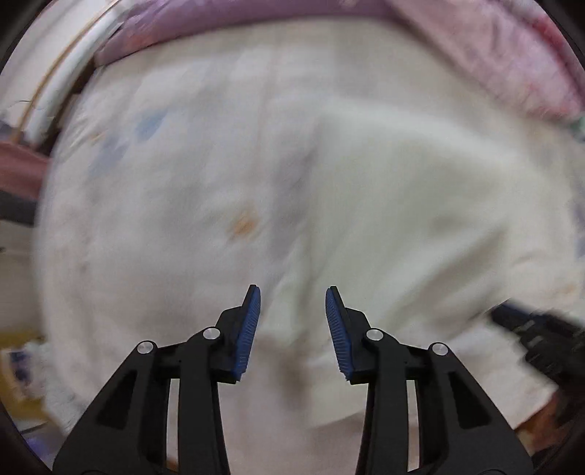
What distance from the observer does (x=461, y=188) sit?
25.3cm

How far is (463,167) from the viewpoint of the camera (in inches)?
10.17

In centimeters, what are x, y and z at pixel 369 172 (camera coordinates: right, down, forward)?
(9.8, -7.9, 26.5)

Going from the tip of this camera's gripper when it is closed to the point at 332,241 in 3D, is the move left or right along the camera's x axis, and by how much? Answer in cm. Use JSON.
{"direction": "right", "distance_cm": 4.6}

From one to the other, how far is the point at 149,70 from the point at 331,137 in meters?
0.484

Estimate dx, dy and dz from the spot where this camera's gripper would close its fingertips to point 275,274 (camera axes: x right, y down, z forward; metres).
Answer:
(-0.021, 0.012, 0.133)

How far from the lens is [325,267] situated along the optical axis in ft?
0.802

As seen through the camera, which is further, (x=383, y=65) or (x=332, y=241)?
(x=383, y=65)

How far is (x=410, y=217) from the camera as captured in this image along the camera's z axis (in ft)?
0.824

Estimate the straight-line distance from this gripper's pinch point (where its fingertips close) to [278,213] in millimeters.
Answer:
155

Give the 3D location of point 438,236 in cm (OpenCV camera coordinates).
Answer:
(18.9, 0.2, 24.6)

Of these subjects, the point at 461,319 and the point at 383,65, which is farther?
the point at 383,65

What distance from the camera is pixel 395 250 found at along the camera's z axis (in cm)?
24.6

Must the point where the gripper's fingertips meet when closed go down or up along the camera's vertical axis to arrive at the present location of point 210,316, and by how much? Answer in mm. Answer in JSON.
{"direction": "down", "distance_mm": 73}

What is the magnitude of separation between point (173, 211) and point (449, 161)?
0.412 meters

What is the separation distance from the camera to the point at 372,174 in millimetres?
264

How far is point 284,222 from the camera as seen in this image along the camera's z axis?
268 mm

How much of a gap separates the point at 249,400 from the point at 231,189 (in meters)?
0.293

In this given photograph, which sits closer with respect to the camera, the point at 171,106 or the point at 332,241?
the point at 332,241

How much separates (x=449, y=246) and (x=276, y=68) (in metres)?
0.396

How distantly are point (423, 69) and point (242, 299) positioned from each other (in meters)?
0.519

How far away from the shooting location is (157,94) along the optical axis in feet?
1.078

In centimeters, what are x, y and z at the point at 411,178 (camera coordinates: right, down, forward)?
(15.7, -7.5, 26.0)

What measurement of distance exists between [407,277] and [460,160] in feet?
0.679

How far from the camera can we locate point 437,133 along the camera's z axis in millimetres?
269
